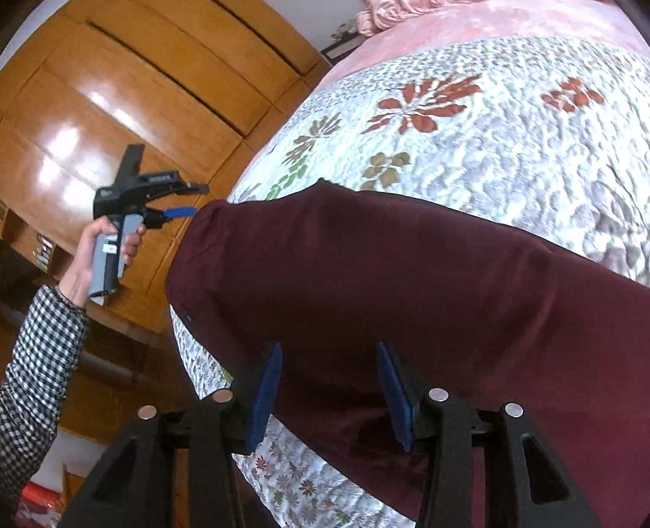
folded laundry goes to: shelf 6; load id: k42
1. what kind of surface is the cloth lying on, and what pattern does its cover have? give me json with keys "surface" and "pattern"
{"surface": "bed", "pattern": "floral"}
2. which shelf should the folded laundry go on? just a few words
shelf 6
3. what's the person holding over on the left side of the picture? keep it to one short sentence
it's a black and grey hand-held gripper-like tool with a blue tip.
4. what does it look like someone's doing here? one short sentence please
someone seems to be folding or spreading out a dark maroon garment on a bed using hand-held grippers.
5. Please tell me the depth of the bed at 521,126 as seen from the camera.
164mm
